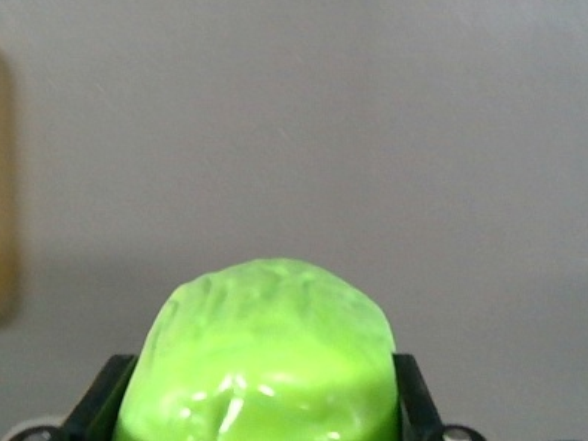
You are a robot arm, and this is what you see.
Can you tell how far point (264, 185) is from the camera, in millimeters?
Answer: The camera is separated from point (264, 185) by 509 millimeters.
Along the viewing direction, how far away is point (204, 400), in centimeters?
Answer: The distance from the camera to point (204, 400) is 12.3 centimeters.
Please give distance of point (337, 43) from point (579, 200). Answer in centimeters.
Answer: A straight line from point (337, 43) to point (579, 200) would be 25.1 centimeters long.
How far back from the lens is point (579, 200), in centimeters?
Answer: Point (579, 200) has a depth from the camera of 50.1 centimeters.
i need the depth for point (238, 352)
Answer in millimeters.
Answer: The range from the camera to point (238, 352) is 130 millimeters.
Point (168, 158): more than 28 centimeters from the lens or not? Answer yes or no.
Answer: Yes
